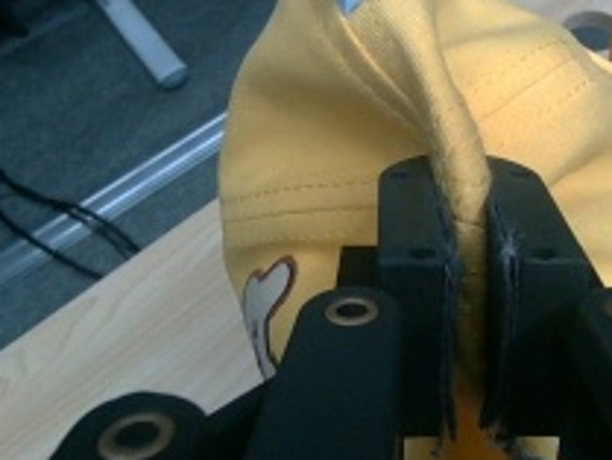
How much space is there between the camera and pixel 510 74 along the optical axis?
0.127 meters

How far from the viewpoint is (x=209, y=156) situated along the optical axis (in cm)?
131.7

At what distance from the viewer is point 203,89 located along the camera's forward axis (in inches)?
55.87

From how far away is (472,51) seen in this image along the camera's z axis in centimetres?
12.7

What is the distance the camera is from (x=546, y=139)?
0.407 ft

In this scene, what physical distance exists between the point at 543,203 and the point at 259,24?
1488 millimetres

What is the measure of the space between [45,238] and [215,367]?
38.83 inches

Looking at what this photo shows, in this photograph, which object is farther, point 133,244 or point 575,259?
point 133,244

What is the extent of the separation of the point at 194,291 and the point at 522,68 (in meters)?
0.357

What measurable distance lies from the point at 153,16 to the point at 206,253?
1.281 metres

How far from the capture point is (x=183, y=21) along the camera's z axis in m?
1.557

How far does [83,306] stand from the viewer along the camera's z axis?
47.1 centimetres

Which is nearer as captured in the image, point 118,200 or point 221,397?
point 221,397

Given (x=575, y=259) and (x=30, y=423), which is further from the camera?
(x=30, y=423)

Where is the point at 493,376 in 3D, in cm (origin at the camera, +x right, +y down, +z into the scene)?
(2.5, 2.0, 8.4)

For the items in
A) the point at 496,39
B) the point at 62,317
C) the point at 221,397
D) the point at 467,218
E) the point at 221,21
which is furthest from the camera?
the point at 221,21

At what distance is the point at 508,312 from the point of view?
0.259 feet

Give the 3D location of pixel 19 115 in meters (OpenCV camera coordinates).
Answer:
(-0.637, -0.261, 1.512)

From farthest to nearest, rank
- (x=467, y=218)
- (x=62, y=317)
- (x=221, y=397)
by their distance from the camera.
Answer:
(x=62, y=317), (x=221, y=397), (x=467, y=218)

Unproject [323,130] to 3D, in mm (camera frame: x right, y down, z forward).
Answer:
(4, -22, 136)

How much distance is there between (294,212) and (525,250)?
6.6 cm

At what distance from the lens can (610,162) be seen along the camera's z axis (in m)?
0.131

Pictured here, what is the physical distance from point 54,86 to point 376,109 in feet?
5.139
